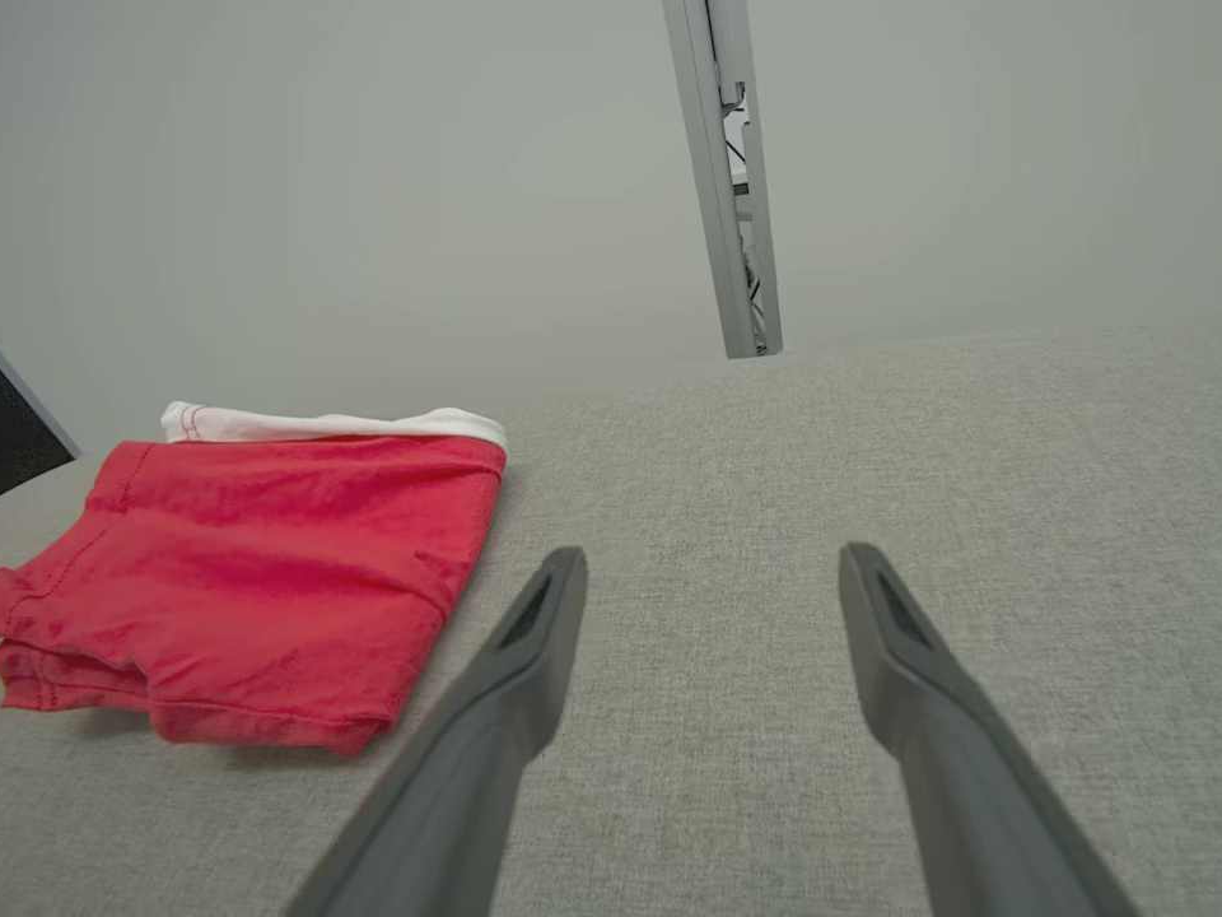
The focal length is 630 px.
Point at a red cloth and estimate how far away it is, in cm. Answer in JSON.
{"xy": [232, 606], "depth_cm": 21.5}
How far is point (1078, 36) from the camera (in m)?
0.512
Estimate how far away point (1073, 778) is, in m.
0.153
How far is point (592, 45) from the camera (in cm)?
55.8
